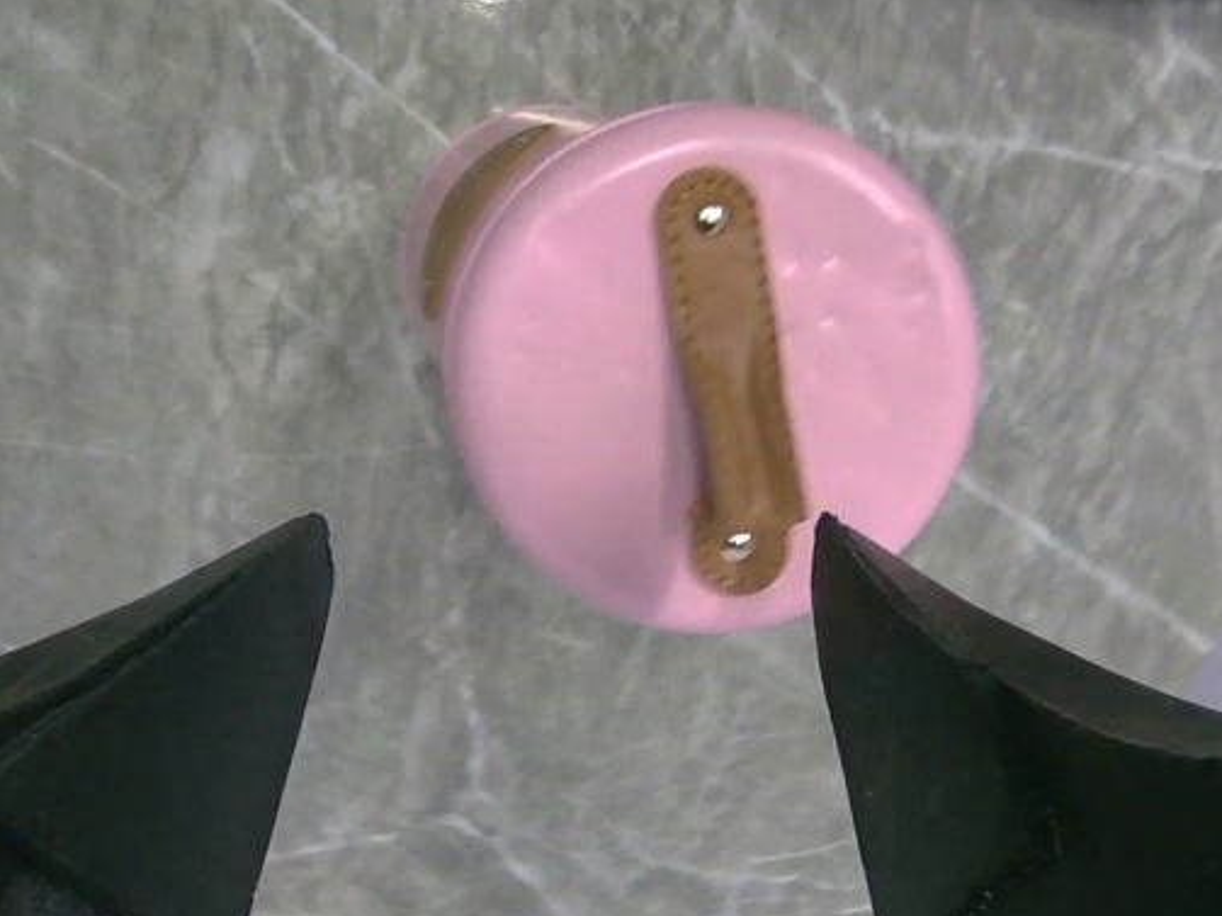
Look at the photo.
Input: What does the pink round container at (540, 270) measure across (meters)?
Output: I'd say 0.105 m.
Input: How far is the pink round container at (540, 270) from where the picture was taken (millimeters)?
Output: I'd say 174 mm.
